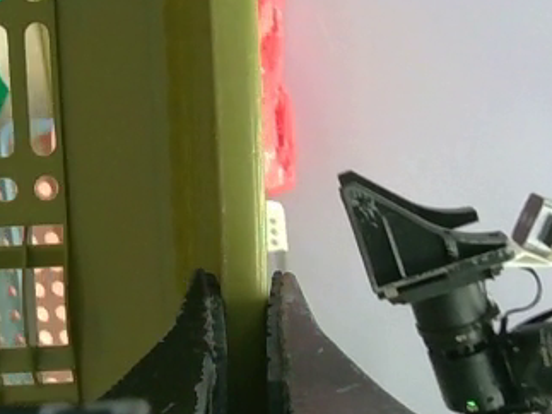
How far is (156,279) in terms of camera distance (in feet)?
0.692

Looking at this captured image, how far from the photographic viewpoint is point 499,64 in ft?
2.913

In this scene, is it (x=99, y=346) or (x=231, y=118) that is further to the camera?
(x=99, y=346)

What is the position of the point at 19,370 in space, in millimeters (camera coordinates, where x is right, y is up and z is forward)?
(-81, -52, 208)

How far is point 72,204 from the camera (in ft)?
0.680

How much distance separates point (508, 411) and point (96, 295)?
415mm

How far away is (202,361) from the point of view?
93 millimetres

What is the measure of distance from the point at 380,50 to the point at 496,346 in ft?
1.709

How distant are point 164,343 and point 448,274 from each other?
0.413 m

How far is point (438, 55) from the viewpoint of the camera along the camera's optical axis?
908 millimetres

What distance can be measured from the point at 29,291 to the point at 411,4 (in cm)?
80.6

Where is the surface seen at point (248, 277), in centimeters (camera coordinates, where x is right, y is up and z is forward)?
(-0.5, -1.3, 12.1)

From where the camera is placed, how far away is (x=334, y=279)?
999 millimetres

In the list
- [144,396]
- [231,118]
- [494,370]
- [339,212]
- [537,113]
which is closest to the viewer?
[144,396]

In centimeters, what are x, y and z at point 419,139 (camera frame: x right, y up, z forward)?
(19.8, 9.4, 93.3)

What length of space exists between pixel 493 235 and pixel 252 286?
1.327 feet

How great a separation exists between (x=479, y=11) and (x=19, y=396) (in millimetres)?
825

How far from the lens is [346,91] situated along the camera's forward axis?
0.952 meters

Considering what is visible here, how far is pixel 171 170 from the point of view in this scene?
207 millimetres

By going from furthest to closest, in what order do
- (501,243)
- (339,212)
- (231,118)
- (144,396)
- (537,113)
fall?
(339,212) → (537,113) → (501,243) → (231,118) → (144,396)

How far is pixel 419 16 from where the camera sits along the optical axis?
907mm

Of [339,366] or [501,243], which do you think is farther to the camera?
[501,243]

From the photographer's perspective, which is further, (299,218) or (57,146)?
(299,218)
